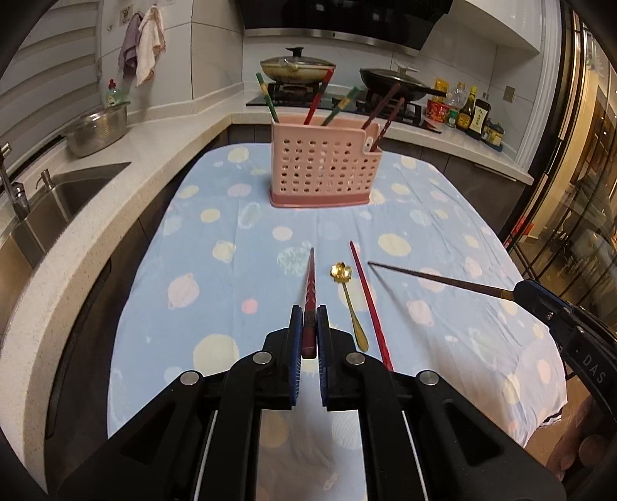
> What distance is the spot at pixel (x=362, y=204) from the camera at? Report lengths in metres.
approx. 0.43 m
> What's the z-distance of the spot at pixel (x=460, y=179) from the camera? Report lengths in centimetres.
approx. 78 cm
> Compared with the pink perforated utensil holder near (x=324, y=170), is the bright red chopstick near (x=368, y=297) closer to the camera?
yes
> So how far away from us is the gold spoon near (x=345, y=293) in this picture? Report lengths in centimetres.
approx. 29 cm
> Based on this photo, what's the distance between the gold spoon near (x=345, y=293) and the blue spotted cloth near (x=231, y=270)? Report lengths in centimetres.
approx. 15 cm
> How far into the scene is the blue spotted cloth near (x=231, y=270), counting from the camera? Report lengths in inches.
approx. 11 in
